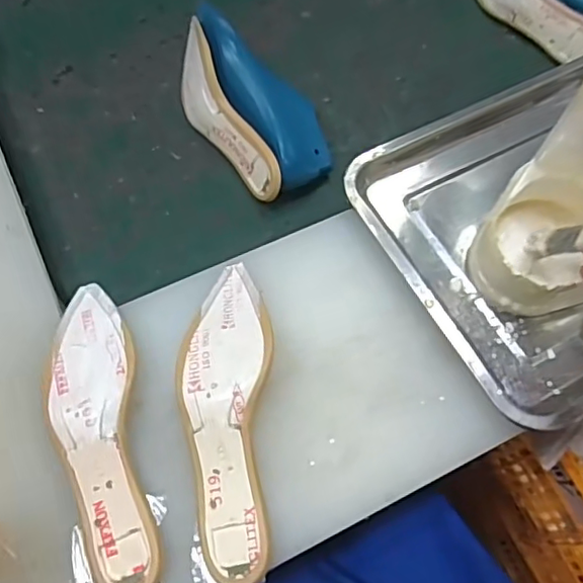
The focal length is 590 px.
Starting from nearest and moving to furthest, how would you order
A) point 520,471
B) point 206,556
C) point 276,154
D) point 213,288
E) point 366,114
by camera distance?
1. point 206,556
2. point 213,288
3. point 276,154
4. point 366,114
5. point 520,471

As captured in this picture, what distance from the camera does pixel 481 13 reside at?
2.476ft

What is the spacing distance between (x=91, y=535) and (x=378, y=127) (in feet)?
1.649

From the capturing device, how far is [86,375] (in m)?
0.462

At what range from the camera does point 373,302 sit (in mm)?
515

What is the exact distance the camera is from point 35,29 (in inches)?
27.86

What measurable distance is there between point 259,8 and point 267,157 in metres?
0.270

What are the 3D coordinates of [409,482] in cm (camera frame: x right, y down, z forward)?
(9.1, 14.8, 46.4)

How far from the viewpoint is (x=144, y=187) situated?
2.028 feet

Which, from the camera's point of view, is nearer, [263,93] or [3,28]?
[263,93]

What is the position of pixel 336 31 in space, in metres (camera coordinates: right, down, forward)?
(0.055, -0.319, 0.725)

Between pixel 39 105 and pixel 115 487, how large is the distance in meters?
0.446

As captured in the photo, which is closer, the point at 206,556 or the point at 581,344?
the point at 206,556

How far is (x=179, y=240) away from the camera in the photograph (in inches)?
23.24

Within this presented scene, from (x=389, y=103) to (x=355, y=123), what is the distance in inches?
2.16

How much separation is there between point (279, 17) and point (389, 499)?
581 millimetres

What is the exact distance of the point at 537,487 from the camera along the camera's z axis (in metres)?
0.813

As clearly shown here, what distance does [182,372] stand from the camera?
18.16 inches

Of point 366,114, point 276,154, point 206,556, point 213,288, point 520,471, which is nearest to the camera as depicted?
point 206,556

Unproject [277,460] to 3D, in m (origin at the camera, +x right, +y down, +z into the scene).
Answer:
(-0.011, 0.130, 0.458)

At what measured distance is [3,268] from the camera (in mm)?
515

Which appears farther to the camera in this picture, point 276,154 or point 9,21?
point 9,21

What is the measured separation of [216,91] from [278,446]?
1.207 feet
